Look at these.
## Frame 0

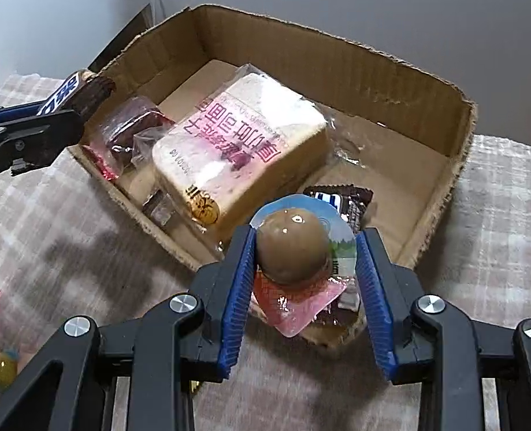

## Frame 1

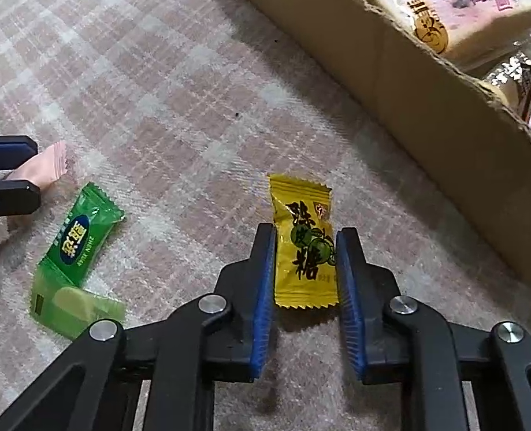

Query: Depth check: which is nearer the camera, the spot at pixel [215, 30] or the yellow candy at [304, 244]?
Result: The yellow candy at [304, 244].
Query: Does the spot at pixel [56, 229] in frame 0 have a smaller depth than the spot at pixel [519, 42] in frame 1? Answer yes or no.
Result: No.
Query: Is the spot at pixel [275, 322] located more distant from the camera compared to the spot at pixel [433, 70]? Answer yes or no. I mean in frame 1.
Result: Yes.
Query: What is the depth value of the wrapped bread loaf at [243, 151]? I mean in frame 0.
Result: Roughly 21.7 centimetres.
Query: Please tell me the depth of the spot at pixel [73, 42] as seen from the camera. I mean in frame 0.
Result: Roughly 54.8 centimetres.
